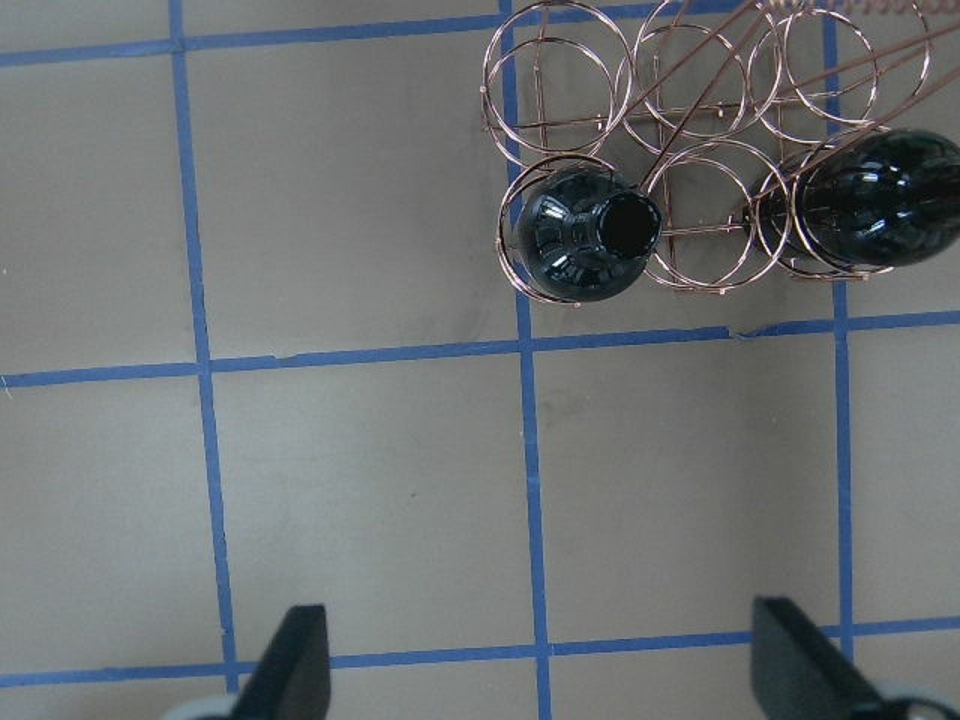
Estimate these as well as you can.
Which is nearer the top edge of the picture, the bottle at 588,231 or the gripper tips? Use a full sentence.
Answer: The bottle at 588,231 is nearer the top of the picture than the gripper tips.
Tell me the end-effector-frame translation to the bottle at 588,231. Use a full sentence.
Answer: The TCP reaches the bottle at 588,231 after a tool-frame translation of 3.0 cm to the right, 9.9 cm up and 12.8 cm forward.
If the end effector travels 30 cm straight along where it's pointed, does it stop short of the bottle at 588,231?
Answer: No.
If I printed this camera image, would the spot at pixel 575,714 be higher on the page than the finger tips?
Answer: No.
